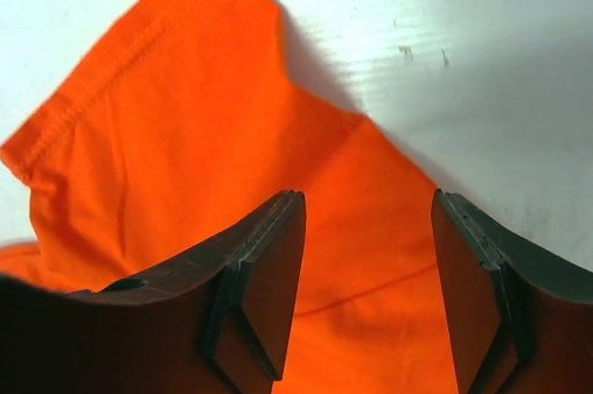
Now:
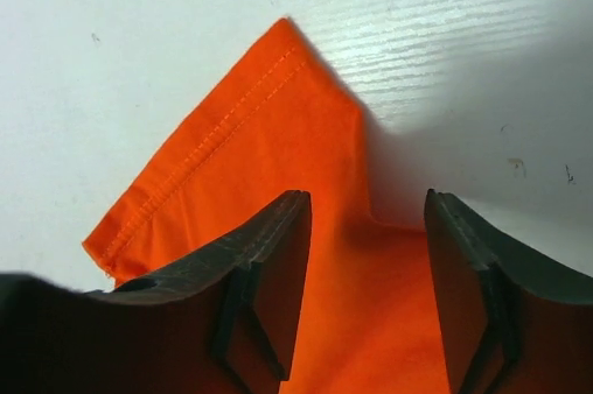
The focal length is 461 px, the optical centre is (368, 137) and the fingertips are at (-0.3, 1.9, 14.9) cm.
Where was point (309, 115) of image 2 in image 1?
[235, 15]
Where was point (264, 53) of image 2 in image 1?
out of view
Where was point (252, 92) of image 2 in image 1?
out of view
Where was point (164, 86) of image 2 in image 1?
out of view
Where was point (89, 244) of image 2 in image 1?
[5, 150]
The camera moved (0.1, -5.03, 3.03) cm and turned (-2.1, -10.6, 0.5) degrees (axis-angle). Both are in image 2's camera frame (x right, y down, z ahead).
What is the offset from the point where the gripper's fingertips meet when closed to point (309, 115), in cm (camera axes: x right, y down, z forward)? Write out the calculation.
Same point in image 1: (235, 15)
Lens distortion: small
Without the rotation = (235, 15) rotated by (2.1, 10.6, -0.5) degrees = (322, 2)
Parallax in y = 2 - 115 = -113 px
Pixels from centre = 2 - 137 = -135 px
Depth = (focal length * move down - pixels from centre * move ahead) / parallax = (461 * (-5.03) - (-135) * 3.03) / (-113) = (-2318.83 - (-409.05)) / (-113) = -1909.78 / (-113) = 16.9 cm
Right of the camera = (x - centre x) * depth / focal length = (309 - 368) * 16.9 / 461 = -2.2 cm
Down from the camera = (y - centre y) * depth / focal length = (115 - 137) * 16.9 / 461 = -0.8 cm
Offset = (right, down, depth) - fingertips = (-2.2, -0.8, 16.9) - (-0.3, 1.9, 14.9) = (-1.9, -2.7, 2.0) cm
Between the fingers? no
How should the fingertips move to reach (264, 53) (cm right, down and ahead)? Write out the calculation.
Same point in image 1: out of view, so can't triangulate
Estimated depth ≈ 16.6 cm
Right of the camera = (x - centre x) * depth / focal length = (264 - 368) * 16.6 / 461 = -3.7 cm
Down from the camera = (y - centre y) * depth / focal length = (53 - 137) * 16.6 / 461 = -3.0 cm
Offset = (right, down, depth) - fingertips = (-3.7, -3.0, 16.6) - (-0.3, 1.9, 14.9) = (-3.4, -4.9, 1.7) cm
Between the fingers? no
